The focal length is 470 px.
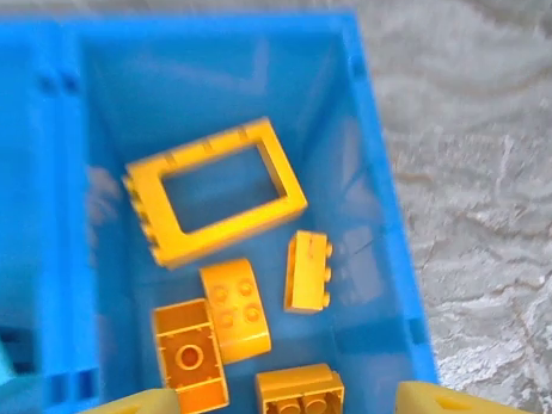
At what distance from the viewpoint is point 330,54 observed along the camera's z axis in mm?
260

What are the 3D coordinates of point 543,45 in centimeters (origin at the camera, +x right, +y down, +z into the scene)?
(24.0, -14.5, 42.0)

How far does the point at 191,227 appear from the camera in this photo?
0.315m

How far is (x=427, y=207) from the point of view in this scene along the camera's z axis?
35.1 centimetres

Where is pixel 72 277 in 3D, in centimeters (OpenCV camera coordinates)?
(-8.4, 2.9, 19.1)

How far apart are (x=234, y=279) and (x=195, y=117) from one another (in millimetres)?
107

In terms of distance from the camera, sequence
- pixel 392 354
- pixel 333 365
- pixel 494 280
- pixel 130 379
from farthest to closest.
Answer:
1. pixel 494 280
2. pixel 333 365
3. pixel 130 379
4. pixel 392 354

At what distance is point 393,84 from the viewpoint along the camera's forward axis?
15.04 inches

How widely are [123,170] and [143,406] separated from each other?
25.5cm

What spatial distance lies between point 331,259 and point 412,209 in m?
0.093

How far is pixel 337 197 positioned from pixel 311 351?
0.342ft

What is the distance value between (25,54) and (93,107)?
0.038 m

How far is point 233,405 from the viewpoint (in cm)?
28.5

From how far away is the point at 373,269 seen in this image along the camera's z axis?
234 mm

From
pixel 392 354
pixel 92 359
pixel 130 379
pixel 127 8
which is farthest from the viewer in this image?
pixel 127 8

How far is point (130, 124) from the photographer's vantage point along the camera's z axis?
0.969 feet

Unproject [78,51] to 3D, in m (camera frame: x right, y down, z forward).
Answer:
(-0.093, -0.073, 0.224)

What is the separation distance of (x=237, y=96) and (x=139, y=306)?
0.146 meters

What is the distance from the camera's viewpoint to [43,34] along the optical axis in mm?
223

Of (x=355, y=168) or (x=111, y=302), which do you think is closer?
(x=111, y=302)

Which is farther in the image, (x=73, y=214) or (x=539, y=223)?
(x=539, y=223)

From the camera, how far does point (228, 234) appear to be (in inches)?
11.28

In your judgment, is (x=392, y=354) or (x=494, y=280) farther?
(x=494, y=280)
